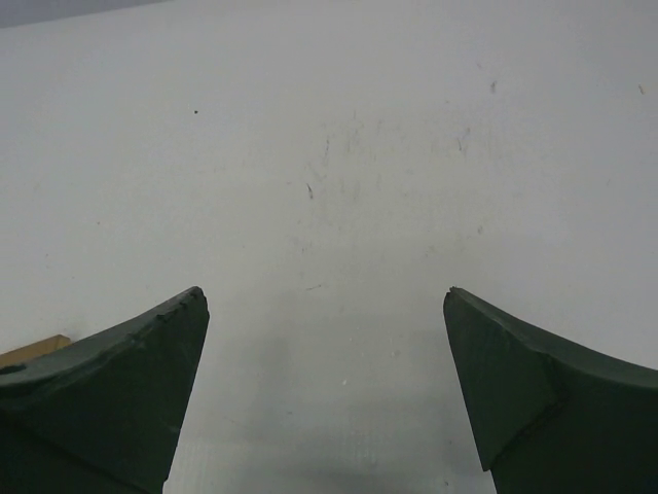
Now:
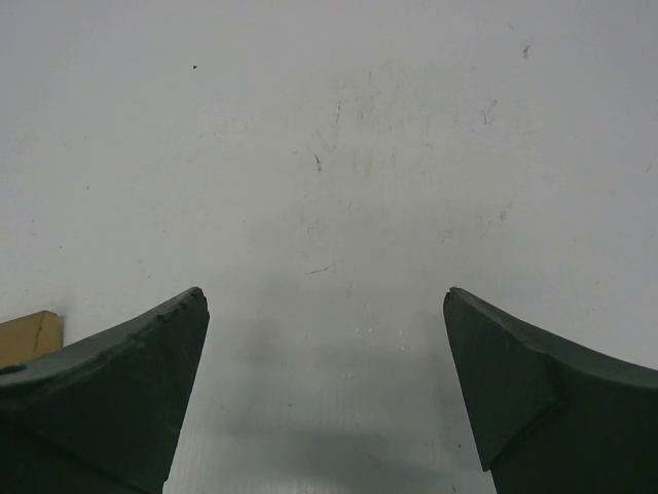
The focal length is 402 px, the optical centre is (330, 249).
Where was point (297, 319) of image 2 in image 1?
[295, 333]
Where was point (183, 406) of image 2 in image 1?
on the gripper
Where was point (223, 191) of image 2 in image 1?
[224, 221]
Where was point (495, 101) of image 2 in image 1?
[468, 130]
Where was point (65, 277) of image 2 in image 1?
[77, 305]
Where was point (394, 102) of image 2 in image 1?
[377, 135]
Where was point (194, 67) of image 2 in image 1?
[196, 112]
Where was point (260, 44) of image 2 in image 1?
[255, 90]
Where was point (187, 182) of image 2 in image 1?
[190, 214]
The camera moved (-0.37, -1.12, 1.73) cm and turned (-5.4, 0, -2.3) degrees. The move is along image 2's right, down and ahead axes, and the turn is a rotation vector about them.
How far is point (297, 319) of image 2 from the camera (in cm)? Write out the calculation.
Same point in image 1: (295, 333)
Lens distortion: small
Corrected for the turn = (295, 333) rotated by (5.4, 0, 2.3) degrees = (293, 293)
Parallax in y = 293 − 319 = -26 px
Pixels from centre = 293 − 249 = 44 px
Depth = (focal length × move down − pixels from centre × move ahead) ÷ parallax = (402 × (-1.12) − 44 × 1.73) ÷ (-26) = (-450.24 − 76.12) ÷ (-26) = -526.36 ÷ (-26) = 20.2 cm
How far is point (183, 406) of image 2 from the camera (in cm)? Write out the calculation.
Same point in image 1: it moves with the camera, so can't triangulate
Depth by eye ≈ 12.4 cm
